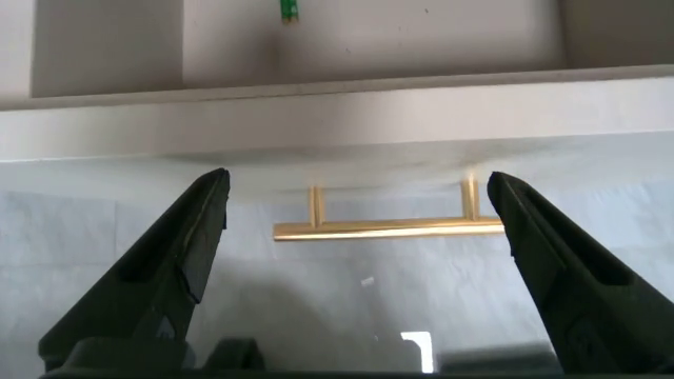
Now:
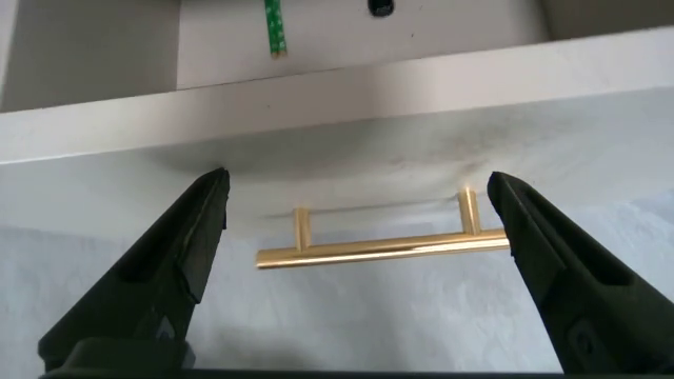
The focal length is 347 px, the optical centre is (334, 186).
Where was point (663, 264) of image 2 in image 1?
[621, 217]
